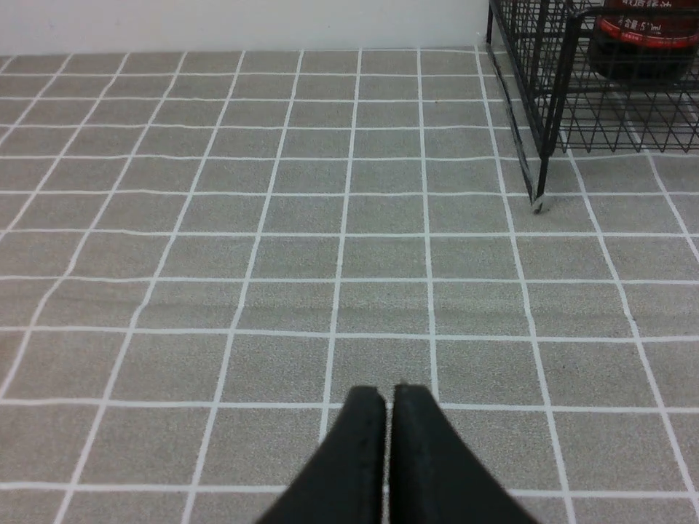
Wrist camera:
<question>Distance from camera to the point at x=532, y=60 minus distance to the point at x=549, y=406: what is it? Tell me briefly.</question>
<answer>15.0cm.</answer>
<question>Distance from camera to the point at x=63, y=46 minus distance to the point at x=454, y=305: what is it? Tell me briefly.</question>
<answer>23.7cm.</answer>
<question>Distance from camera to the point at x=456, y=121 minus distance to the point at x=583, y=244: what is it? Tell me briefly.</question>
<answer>10.8cm.</answer>
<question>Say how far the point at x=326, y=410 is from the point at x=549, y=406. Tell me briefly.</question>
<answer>I'd say 9.6cm.</answer>
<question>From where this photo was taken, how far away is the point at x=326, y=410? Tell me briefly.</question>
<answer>Approximately 28.3cm.</answer>
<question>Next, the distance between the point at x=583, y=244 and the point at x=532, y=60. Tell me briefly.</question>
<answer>~14.1cm</answer>
